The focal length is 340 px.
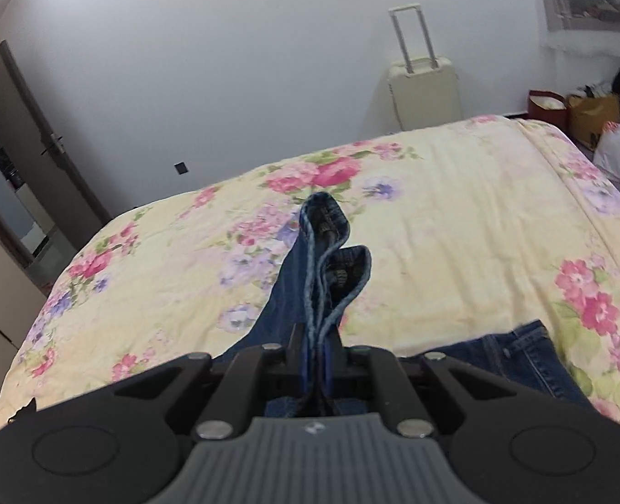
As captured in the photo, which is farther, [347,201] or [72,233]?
[72,233]

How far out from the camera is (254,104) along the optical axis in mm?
1928

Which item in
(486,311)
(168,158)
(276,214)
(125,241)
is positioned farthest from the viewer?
(168,158)

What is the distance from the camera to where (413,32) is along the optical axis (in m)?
1.43

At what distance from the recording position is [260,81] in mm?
1816

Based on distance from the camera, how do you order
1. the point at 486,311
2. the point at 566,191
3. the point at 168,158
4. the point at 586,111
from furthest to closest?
the point at 168,158 > the point at 586,111 > the point at 566,191 > the point at 486,311

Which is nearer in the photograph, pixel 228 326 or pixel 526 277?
pixel 526 277

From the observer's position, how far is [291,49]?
1.67 meters

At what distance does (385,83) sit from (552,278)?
1.65 metres

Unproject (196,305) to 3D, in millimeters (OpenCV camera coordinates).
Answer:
(-248, 116, 709)

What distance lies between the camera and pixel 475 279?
49.5cm

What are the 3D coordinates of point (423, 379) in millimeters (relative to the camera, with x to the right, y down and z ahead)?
(30, 34, 82)

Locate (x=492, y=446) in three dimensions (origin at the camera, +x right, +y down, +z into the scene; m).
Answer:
(0.032, 0.035, 0.047)

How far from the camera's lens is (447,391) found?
6.9 cm

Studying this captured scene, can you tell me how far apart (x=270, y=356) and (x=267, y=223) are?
0.74m

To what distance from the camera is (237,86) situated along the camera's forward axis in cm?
185.1

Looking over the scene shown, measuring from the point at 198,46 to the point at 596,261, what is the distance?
212.4 centimetres

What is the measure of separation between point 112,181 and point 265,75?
1.61 meters

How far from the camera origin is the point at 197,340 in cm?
63.3

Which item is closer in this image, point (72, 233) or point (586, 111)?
point (586, 111)

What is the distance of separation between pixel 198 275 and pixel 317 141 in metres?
1.50

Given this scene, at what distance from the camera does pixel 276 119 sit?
197.6 centimetres

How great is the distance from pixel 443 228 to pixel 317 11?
155.2 centimetres
